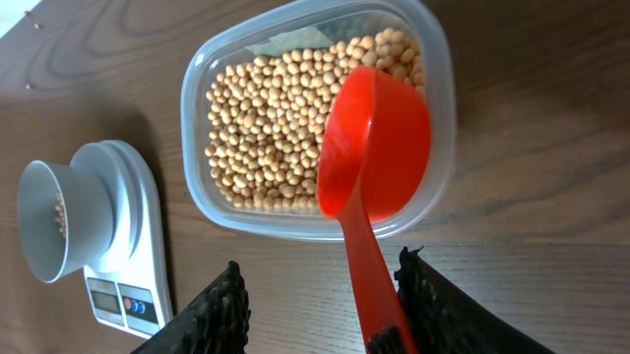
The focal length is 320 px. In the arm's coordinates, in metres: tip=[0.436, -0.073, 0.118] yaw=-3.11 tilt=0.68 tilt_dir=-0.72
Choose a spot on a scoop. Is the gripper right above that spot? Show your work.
Scoop: at (377, 137)
Spot straight below the gripper: (414, 232)
Gap right in the image ≈ 0.008 m (measured in the arm's xy plane; from this camera angle, the point appears left of the landing spot)
Gap up in the image ≈ 0.049 m
Image right, in the arm's axes = (cos(yaw), sin(yaw)) = (cos(-3.11), sin(-3.11)) = (-1.000, -0.032)
Image up, in the arm's axes = (-sin(yaw), cos(yaw)) = (0.032, -1.000)
Move = gap right × image right + gap up × image up = 0.008 × (-1.000, -0.032) + 0.049 × (0.032, -1.000) = (-0.006, -0.049) m
Goal = tip + move = (0.436, -0.073) + (-0.006, -0.049) = (0.430, -0.122) m
Length of the move = √((-0.006)² + (-0.049)²) = 0.049 m
Lined up (within 0.02 m)? 0.049 ≥ 0.02, so no
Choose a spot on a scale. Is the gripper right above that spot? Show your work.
Scale: at (125, 275)
Spot straight below the gripper: (414, 232)
Gap right in the image ≈ -0.306 m
Gap up in the image ≈ -0.074 m
Image right, in the arm's axes = (cos(yaw), sin(yaw)) = (cos(-3.11), sin(-3.11)) = (-1.000, -0.032)
Image up, in the arm's axes = (-sin(yaw), cos(yaw)) = (0.032, -1.000)
Move = gap right × image right + gap up × image up = -0.306 × (-1.000, -0.032) + (-0.074) × (0.032, -1.000) = (0.304, 0.084) m
Goal = tip + move = (0.436, -0.073) + (0.304, 0.084) = (0.740, 0.011) m
Length of the move = √(0.304² + 0.084²) = 0.315 m
Lined up (within 0.02 m)? 0.315 ≥ 0.02, so no
